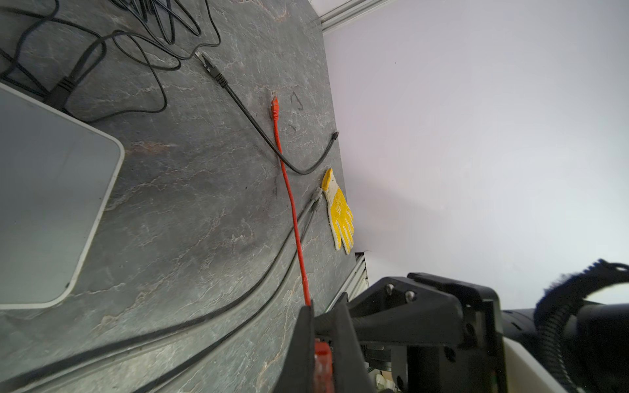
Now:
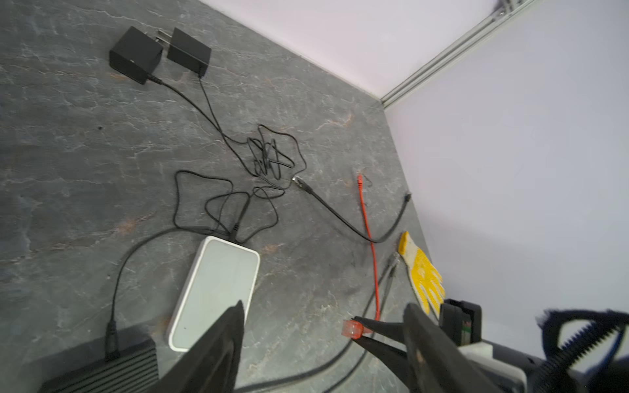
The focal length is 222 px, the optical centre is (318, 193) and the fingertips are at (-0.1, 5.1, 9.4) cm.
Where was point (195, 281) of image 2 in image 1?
out of view
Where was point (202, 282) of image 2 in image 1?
out of view
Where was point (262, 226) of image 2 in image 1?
[134, 107]
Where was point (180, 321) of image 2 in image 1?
out of view
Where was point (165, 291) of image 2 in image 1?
out of view
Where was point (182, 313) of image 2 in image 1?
out of view
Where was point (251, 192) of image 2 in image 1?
[108, 37]
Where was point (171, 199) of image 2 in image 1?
out of view
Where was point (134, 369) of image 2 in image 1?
out of view
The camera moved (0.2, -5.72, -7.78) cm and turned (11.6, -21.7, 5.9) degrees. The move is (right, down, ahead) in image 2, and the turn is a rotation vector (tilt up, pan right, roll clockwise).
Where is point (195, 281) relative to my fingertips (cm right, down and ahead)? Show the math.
Same point in image 1: out of view, so can't triangulate
Estimated depth: about 22.9 cm
Right of the camera: about -12.7 cm
Down from the camera: about 8.6 cm
Offset = (right, down, depth) - fingertips = (-12.7, 8.6, 22.9) - (-0.1, 5.1, 9.4) = (-12.6, 3.5, 13.5) cm
Between the fingers? no
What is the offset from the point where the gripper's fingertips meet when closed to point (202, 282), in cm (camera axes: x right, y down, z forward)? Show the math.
Same point in image 1: out of view, so can't triangulate
Estimated depth: about 23.3 cm
Right of the camera: about -12.2 cm
Down from the camera: about 8.7 cm
Offset = (right, down, depth) - fingertips = (-12.2, 8.7, 23.3) - (-0.1, 5.1, 9.4) = (-12.1, 3.6, 13.9) cm
Between the fingers? no
